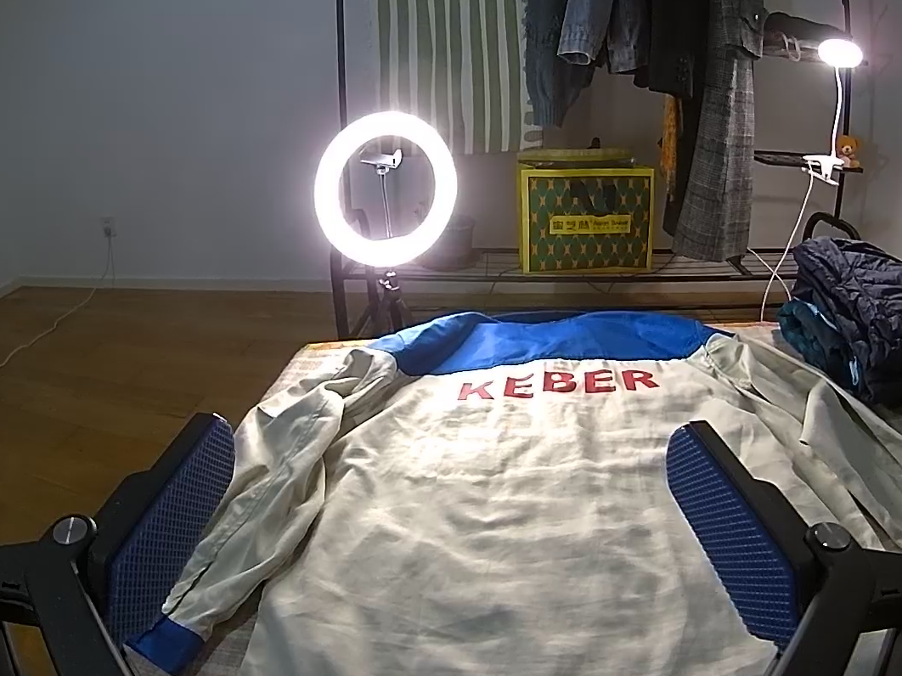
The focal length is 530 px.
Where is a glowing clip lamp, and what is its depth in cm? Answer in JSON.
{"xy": [840, 54], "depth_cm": 87.8}
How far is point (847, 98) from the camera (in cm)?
114.0
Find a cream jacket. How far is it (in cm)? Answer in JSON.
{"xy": [486, 526], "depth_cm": 44.9}
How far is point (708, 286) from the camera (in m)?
1.310
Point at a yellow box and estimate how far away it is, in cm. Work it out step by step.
Position in the image: (583, 220)
Opposite edges: (584, 275), (586, 166)
Size in pixels = √((586 − 584)² + (275 − 166)²) = 109 px
Actual size ≈ 28.0 cm
Depth = focal length × actual size ÷ size in pixels = 530 × 28.0 ÷ 109 = 136.1 cm
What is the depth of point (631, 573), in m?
0.377
